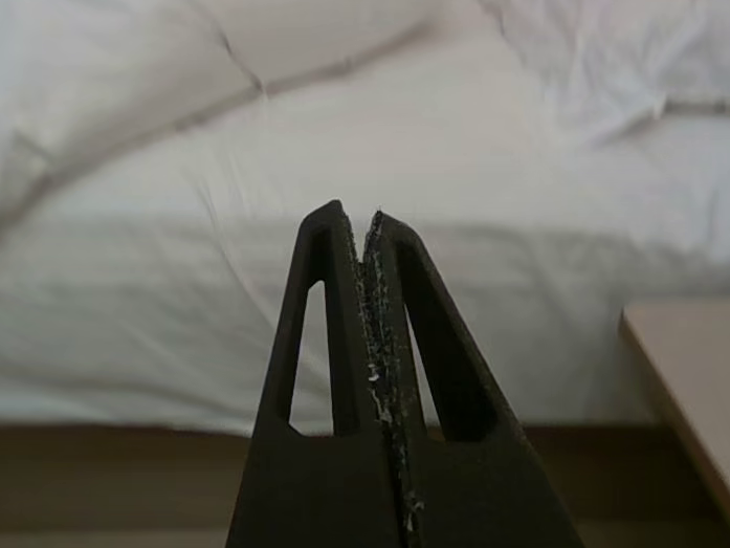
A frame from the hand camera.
[request] The spot at pixel 87,175 is how far from the camera? Roughly is fine.
[reply] about 58 centimeters
[request] Tell me how far into the scene the spot at pixel 90,312 sits, measured from the camera. Roughly is fine.
[reply] about 59 centimeters
[request] Is the spot at pixel 258,133 out past 40 centimeters from the camera? Yes or no?
[reply] yes
[request] Does the camera see the spot at pixel 79,58 from a shorter distance than the spot at pixel 280,0? Yes or no?
[reply] yes
[request] What's the depth of the spot at pixel 715,255 in this frame? Roughly is fine.
[reply] about 60 centimeters
